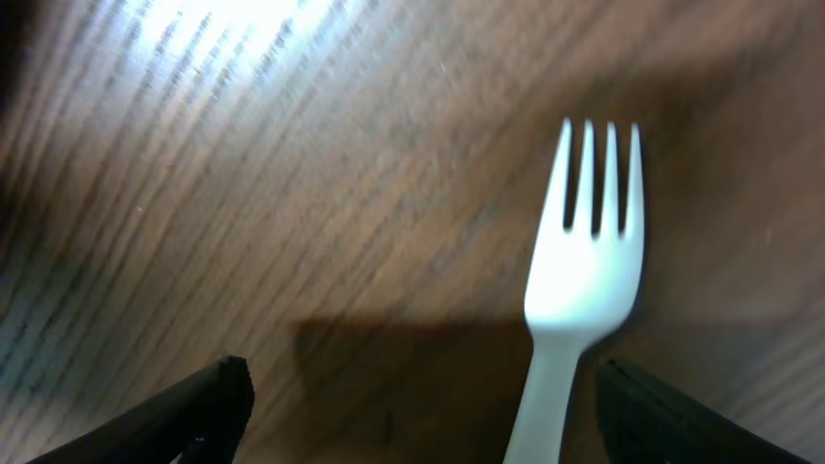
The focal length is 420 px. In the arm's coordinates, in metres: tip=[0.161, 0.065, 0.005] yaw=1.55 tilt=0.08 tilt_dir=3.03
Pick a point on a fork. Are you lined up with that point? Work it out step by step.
Fork: at (585, 268)
Where the gripper would land: (411, 327)
Offset right in the image ~ 0.040 m
Offset up in the image ~ 0.024 m
Image right, in the arm's axes = (cos(yaw), sin(yaw)) = (cos(1.55), sin(1.55)) = (0.021, 1.000)
Image up, in the arm's axes = (-sin(yaw), cos(yaw)) = (-1.000, 0.021)
Move = offset right * image right + offset up * image up = 0.040 * (0.021, 1.000) + 0.024 * (-1.000, 0.021) = (-0.023, 0.041) m
Goal = tip + move = (0.161, 0.065) + (-0.023, 0.041) = (0.138, 0.106) m
Length of the move = sqrt((-0.023)**2 + 0.041**2) = 0.047 m
Lined up (within 0.02 m)? 0.047 >= 0.02, so no
